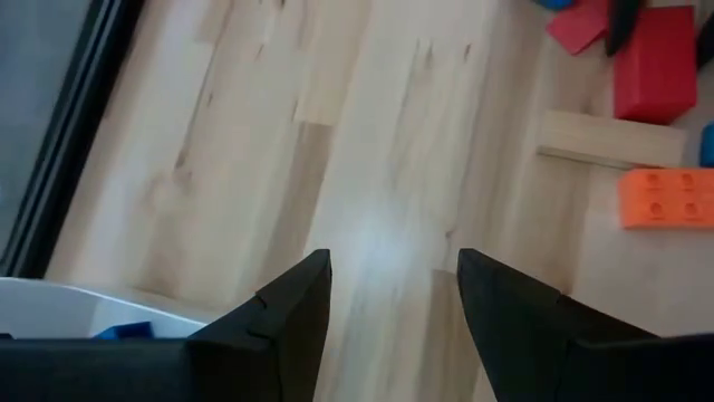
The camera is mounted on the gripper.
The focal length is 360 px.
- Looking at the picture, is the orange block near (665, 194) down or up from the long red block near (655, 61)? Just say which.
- Down.
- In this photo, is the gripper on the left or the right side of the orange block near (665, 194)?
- Left.
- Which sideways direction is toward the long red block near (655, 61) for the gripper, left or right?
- Right.
